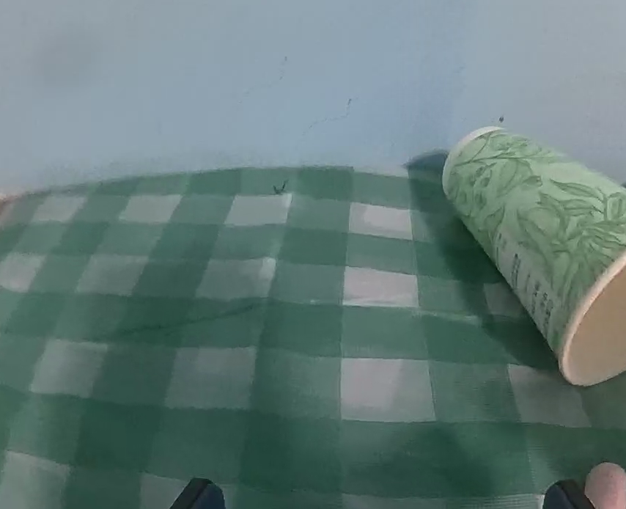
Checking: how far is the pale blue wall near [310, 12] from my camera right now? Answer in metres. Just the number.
0.234
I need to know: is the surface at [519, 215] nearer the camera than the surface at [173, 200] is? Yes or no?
yes
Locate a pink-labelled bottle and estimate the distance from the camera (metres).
pink-labelled bottle not visible
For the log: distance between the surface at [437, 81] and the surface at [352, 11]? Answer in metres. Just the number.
0.069
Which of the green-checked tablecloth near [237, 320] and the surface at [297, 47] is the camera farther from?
surface at [297, 47]
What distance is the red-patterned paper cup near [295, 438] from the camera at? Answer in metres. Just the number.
not in this picture
